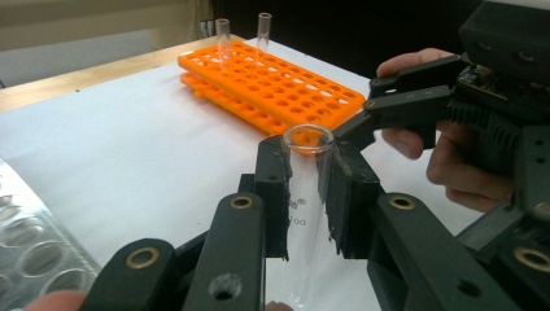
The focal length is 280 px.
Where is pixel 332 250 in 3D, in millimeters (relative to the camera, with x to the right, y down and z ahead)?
(50, 83, 244)

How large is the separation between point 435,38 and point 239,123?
85.0 cm

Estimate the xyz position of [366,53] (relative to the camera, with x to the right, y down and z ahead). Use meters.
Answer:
(0.354, -0.394, 1.085)

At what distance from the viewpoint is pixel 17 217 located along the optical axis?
152 mm

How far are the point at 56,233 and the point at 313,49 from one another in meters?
1.26

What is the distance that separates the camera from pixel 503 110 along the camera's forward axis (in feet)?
0.47

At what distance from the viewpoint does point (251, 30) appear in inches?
56.58

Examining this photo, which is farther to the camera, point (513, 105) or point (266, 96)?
point (266, 96)

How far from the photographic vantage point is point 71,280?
5.18 inches

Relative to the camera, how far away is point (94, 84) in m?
0.44

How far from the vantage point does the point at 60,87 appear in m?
0.42

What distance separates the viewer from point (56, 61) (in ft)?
6.04

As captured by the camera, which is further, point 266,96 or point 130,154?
point 266,96

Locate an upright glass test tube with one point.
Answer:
(308,188)

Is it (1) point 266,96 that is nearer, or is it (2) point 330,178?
(2) point 330,178

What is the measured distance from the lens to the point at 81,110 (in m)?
0.35

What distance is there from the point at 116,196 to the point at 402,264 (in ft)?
0.87

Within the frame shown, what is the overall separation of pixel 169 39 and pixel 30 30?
0.83 meters
